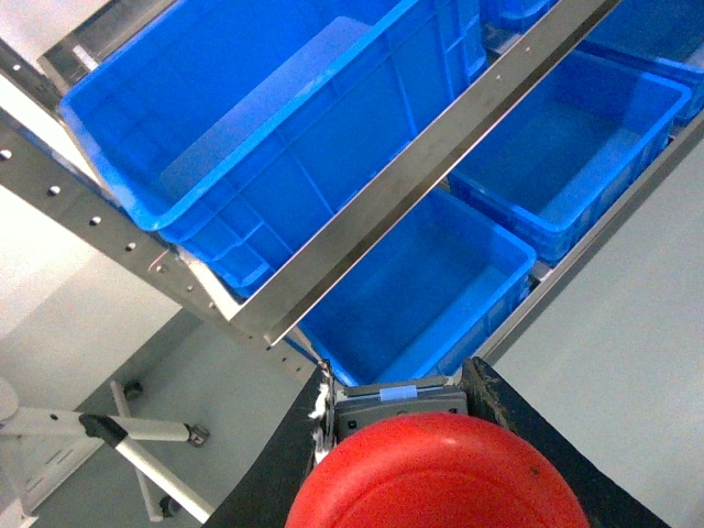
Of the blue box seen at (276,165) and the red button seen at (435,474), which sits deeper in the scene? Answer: blue box
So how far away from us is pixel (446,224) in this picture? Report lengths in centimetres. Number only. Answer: 102.7
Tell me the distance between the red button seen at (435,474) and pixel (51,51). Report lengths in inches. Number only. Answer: 47.2
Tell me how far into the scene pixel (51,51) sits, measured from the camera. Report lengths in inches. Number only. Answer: 36.6
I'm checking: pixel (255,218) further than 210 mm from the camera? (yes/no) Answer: yes
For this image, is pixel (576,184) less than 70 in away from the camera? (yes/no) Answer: yes
